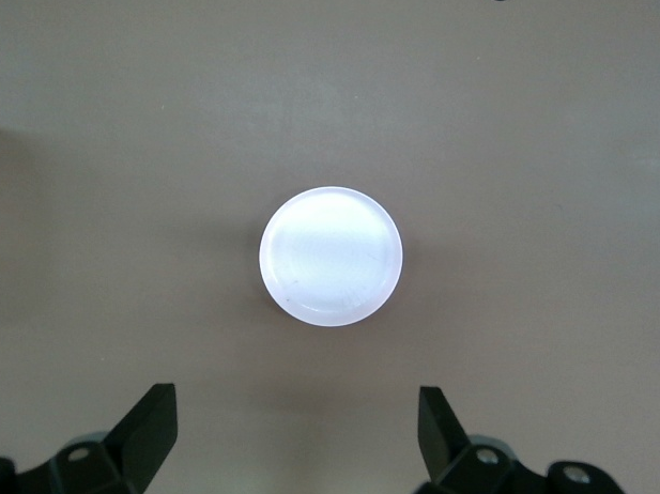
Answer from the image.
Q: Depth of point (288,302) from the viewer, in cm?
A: 55.3 cm
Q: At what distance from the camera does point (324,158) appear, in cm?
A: 52.7 cm
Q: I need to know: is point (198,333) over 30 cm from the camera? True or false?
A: True
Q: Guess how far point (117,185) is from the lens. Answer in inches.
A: 20.6 in
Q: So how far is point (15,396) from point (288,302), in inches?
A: 16.0 in
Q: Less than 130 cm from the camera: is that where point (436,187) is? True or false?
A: True
